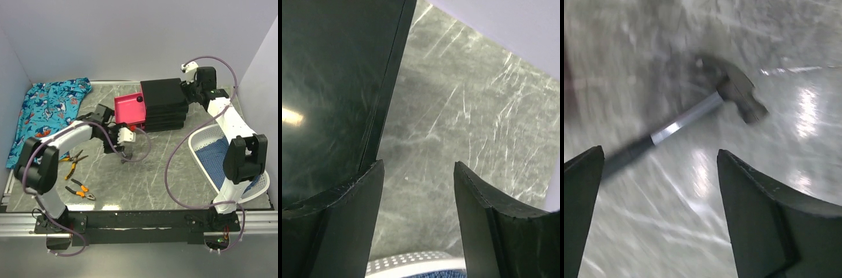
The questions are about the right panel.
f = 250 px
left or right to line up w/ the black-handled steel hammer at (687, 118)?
right
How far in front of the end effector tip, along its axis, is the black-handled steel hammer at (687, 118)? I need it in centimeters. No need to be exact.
5
